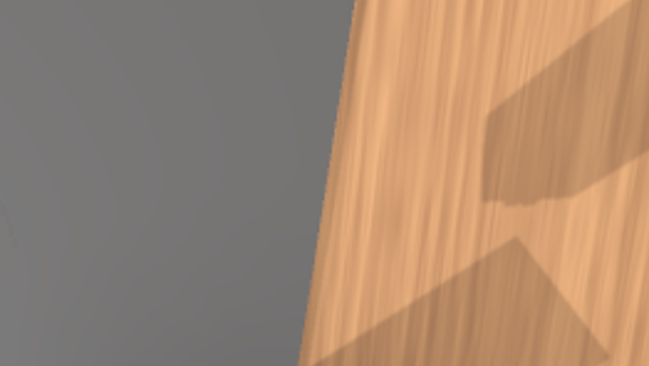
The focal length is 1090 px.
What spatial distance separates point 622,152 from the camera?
0.175 metres

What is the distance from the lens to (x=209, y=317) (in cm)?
16.9

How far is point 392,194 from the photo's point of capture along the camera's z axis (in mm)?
171

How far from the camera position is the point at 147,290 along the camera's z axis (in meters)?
0.167

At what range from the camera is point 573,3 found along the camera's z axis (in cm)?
16.9

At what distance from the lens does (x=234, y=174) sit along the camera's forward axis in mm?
165

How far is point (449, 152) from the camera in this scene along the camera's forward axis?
171 mm

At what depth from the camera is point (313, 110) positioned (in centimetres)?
16.5
